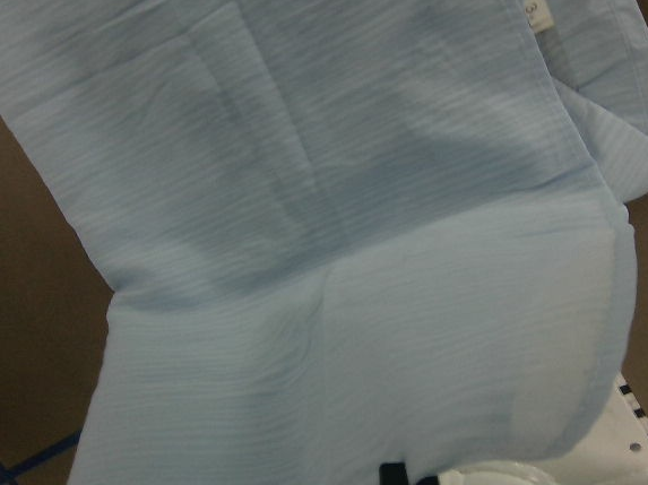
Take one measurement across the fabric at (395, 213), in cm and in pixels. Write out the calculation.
Physical size ≈ 37.3 cm
Opposite edges: (65, 213), (625, 213)
Size in pixels = 625 − 65 = 560 px
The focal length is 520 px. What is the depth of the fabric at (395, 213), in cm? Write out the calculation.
Distance = focal length × physical size ÷ size in pixels = 520 × 37.3 ÷ 560 = 34.6 cm
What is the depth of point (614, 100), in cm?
28.8
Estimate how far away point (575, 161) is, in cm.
29.5
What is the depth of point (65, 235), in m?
0.388
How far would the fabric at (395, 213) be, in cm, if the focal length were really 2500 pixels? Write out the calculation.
Distance = focal length × physical size ÷ size in pixels = 2500 × 37.3 ÷ 560 = 166.5 cm
